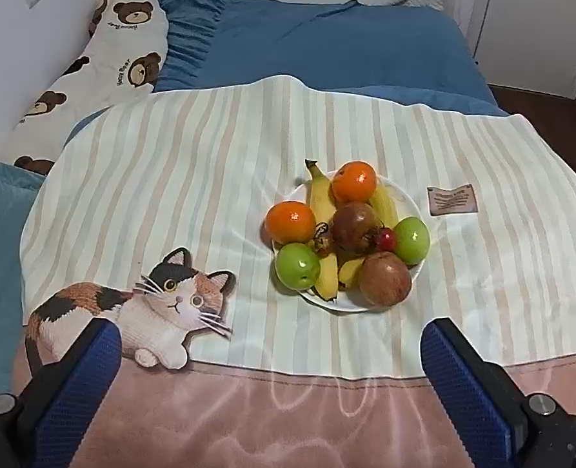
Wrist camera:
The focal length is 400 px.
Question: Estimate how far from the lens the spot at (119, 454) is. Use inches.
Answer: 13.8 inches

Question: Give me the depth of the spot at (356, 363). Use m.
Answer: 0.429 metres

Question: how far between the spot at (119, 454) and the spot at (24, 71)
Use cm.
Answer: 126.3 centimetres

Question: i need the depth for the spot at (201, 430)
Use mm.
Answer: 376 millimetres

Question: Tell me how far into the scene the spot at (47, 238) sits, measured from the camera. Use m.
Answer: 0.501 metres

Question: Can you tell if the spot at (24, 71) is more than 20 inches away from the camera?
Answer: yep

